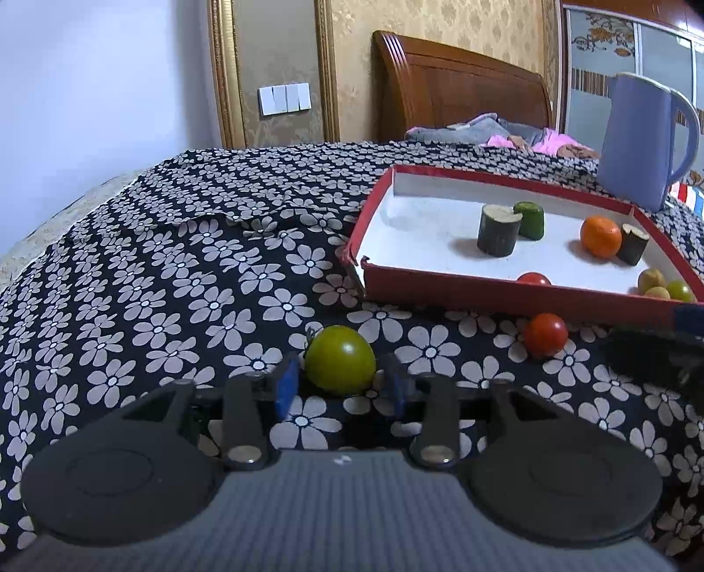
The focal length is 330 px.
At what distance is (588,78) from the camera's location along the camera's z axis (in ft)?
6.851

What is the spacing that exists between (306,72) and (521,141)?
2.574 feet

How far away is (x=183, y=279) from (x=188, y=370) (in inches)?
4.13

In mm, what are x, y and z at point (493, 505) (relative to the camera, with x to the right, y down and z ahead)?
(27, 39, 43)

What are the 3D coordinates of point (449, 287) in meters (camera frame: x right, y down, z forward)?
(0.063, 0.004, 0.185)

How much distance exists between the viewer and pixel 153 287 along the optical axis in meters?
0.240

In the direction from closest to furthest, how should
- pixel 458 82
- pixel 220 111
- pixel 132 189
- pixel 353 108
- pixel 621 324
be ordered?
pixel 621 324 → pixel 132 189 → pixel 220 111 → pixel 353 108 → pixel 458 82

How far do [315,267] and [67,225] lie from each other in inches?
18.72

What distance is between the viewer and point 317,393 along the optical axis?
14.8cm

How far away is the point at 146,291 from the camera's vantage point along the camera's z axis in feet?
0.775

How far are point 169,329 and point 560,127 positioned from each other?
3.507m

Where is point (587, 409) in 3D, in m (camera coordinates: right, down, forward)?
(0.127, 0.067, 0.124)

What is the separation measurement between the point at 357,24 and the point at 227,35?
52.3 cm

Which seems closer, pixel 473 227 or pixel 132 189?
pixel 473 227

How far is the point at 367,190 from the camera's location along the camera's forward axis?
0.386 metres

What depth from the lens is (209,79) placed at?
74.6cm

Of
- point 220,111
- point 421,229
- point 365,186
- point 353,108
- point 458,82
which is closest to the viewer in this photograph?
point 421,229

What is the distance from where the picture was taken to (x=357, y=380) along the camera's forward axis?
0.455ft

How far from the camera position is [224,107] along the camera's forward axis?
77.7cm

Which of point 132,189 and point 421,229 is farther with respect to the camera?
point 132,189

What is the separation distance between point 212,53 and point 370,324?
2.921ft

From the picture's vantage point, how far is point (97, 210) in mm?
436

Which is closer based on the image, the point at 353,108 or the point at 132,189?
the point at 132,189
